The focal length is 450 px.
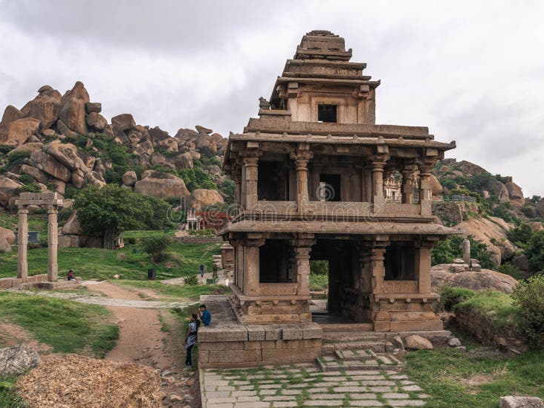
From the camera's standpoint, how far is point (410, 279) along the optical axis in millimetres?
13244

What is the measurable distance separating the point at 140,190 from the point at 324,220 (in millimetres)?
57553

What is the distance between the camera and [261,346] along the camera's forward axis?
10.7 meters

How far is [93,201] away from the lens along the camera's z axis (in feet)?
140

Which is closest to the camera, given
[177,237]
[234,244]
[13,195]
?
[234,244]

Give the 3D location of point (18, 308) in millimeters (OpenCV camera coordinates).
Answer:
(-7887, 3257, 14050)

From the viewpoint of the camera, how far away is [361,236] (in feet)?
40.8

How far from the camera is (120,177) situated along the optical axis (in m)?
71.0

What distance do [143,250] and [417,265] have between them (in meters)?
31.1

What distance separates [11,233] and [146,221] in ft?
52.7

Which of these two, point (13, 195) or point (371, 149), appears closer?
point (371, 149)

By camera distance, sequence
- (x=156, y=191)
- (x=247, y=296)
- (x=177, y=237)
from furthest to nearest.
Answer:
(x=156, y=191) → (x=177, y=237) → (x=247, y=296)

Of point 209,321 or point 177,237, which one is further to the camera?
point 177,237

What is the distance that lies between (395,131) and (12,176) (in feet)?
192

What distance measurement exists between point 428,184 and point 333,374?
244 inches

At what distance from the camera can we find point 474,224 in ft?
140

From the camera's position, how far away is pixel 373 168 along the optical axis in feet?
41.4

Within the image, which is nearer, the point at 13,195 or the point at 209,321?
the point at 209,321

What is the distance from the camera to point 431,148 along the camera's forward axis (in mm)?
12574

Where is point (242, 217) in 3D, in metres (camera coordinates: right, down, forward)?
(-0.82, 0.37, 12.51)

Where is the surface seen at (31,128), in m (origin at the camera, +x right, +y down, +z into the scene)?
(-38.88, -12.27, 73.09)

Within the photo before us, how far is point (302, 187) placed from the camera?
40.1ft

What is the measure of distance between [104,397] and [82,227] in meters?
39.1
